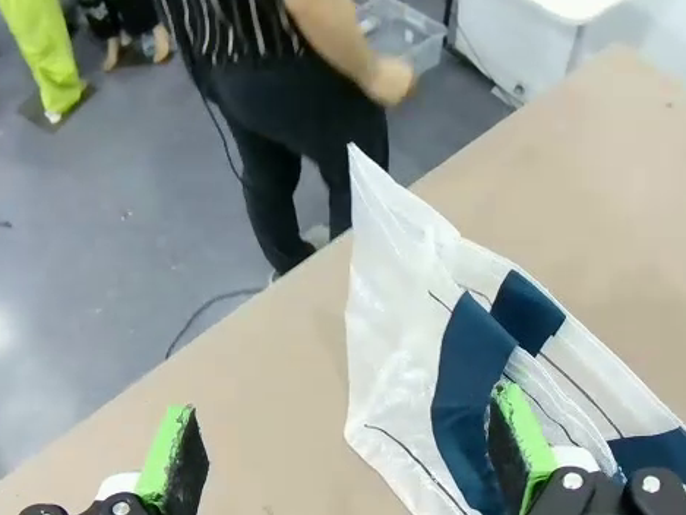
In this picture, how far from the camera is the spot at pixel x=129, y=103? No need to be exact.
Around 7 ft.
How far does the spot at pixel x=457, y=215 lie from the point of view of this shot? No need to be exact.
Around 2 ft.
Checking: how far is the bag @ x=465, y=385 from my camera right now? No need to be exact.
Around 1 ft.
So which is further, the spot at pixel x=499, y=107 or the spot at pixel x=468, y=457?
The spot at pixel x=499, y=107.
How far off is the spot at pixel x=476, y=68 from whoever took this picture? No need to be exact.
Around 7 ft.
What is the true 3D distance from the bag @ x=465, y=385 to the spot at pixel x=28, y=154? No need to be exact.
Around 7 ft.
From where the camera stands, is the spot at pixel x=372, y=360 or the spot at pixel x=28, y=154 closer?
The spot at pixel x=372, y=360.
